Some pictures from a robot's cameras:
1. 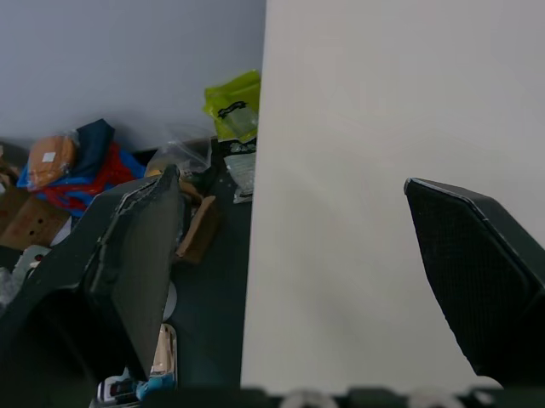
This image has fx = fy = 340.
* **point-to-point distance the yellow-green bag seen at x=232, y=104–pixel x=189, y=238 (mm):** 370
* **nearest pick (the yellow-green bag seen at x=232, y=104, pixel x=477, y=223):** pixel x=477, y=223
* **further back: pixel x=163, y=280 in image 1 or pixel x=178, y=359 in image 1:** pixel x=178, y=359 in image 1
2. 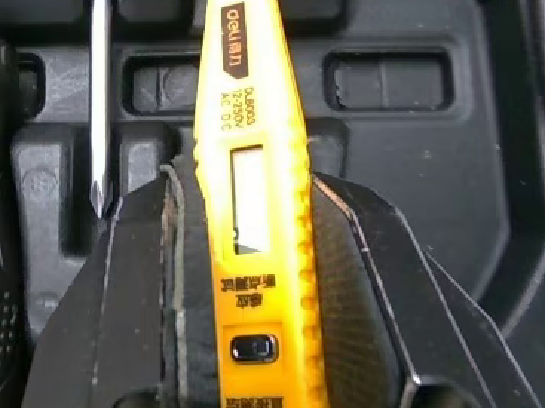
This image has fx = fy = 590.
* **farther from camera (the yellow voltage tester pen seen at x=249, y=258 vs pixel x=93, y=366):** yellow voltage tester pen seen at x=249, y=258
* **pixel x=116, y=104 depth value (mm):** 124
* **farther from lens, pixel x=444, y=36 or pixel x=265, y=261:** pixel x=444, y=36
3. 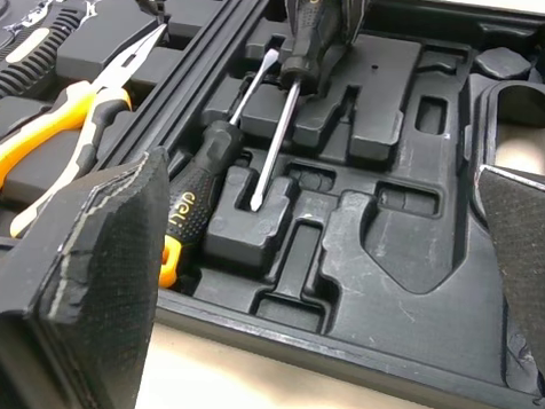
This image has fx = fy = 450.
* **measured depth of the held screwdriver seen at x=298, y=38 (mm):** 221
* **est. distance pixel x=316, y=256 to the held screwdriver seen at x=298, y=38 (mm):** 110
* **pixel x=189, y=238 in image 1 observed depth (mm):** 907
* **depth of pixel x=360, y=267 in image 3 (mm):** 169
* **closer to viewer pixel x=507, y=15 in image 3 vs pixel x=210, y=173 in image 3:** pixel x=210, y=173 in image 3
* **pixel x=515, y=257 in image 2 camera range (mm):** 124
